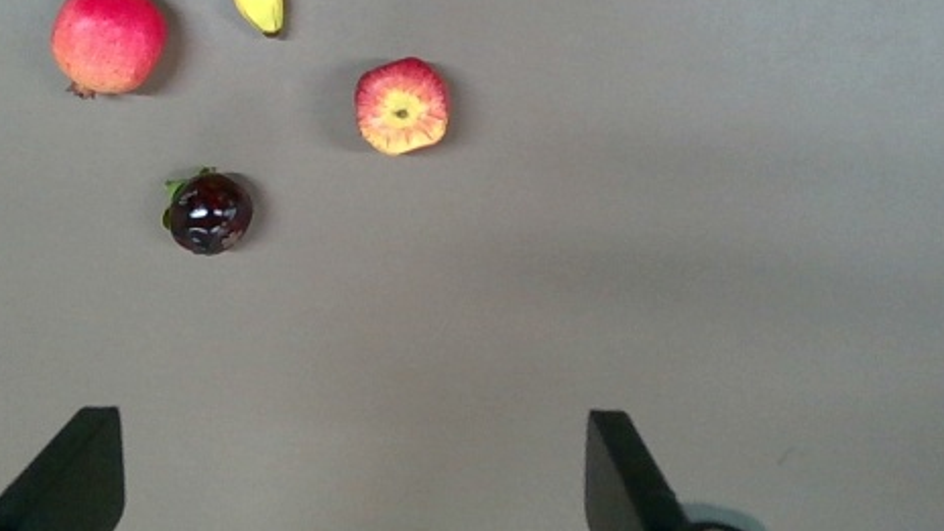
* **the small dark round fruit @ (208,216) grip opening:** 0.058 m
* **point-to-point distance the small dark round fruit @ (208,216)–the pinkish-red round fruit @ (108,31):** 0.145 m
